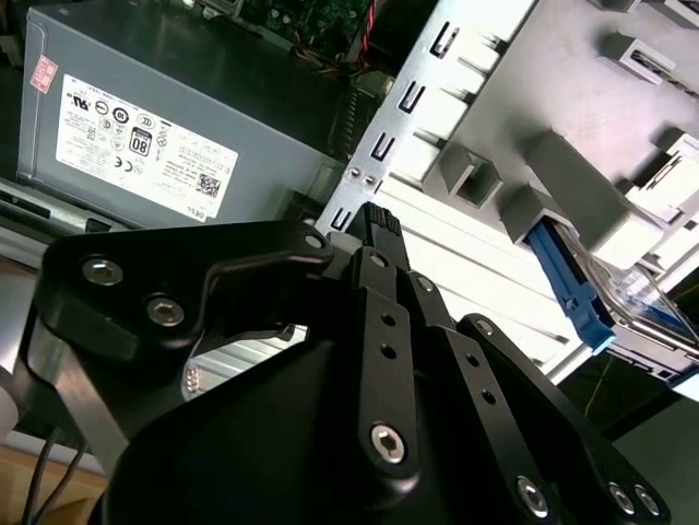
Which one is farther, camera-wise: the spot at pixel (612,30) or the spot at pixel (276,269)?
Of the spot at pixel (612,30) and the spot at pixel (276,269), the one farther from the camera is the spot at pixel (612,30).
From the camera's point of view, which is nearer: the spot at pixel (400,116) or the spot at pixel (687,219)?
Comparing how far the spot at pixel (400,116) and the spot at pixel (687,219) are from the camera, the nearer is the spot at pixel (400,116).
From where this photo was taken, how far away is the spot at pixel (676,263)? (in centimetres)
The spot at pixel (676,263) appears at a camera distance of 39.6 cm.
